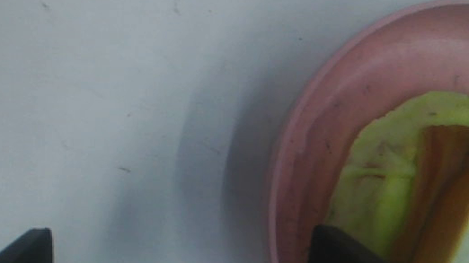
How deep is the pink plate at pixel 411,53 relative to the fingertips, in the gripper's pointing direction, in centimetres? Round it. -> 12 centimetres
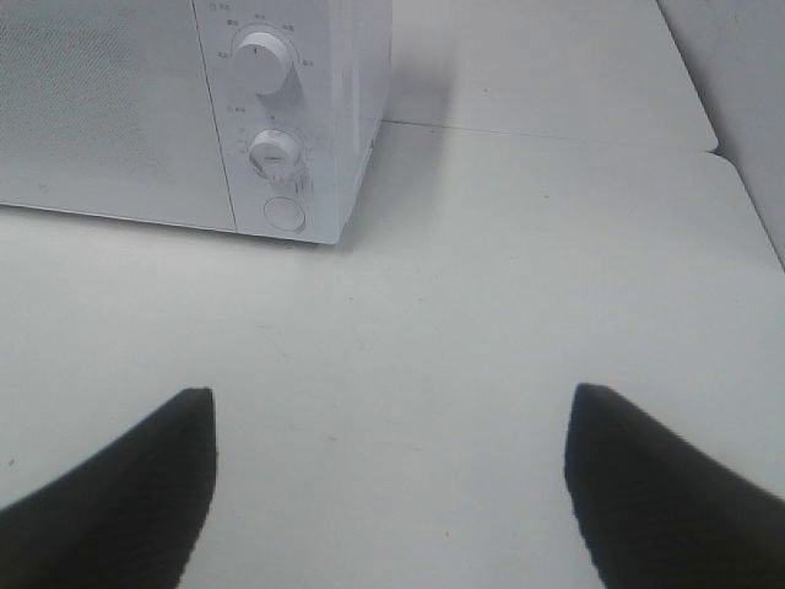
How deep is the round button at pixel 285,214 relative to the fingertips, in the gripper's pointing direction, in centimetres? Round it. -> 41 centimetres
